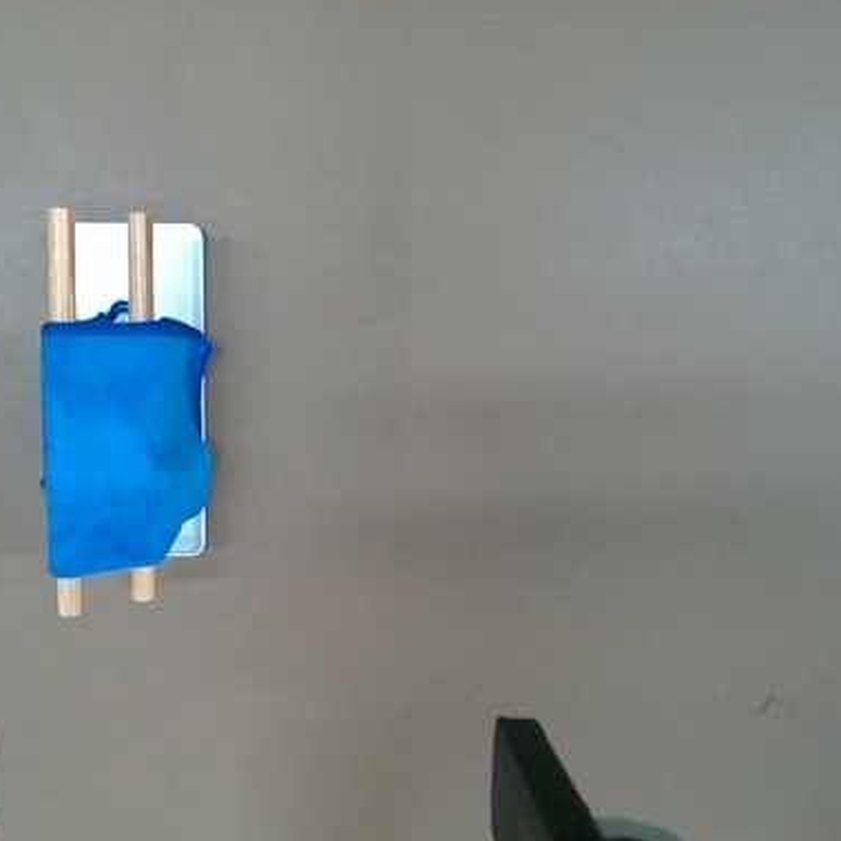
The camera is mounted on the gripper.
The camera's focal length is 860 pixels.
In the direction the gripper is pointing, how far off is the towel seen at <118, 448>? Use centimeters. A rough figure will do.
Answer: 35 centimeters
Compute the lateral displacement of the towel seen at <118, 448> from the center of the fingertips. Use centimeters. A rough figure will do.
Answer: Left by 10 centimeters
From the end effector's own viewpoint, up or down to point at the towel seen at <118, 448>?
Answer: Up
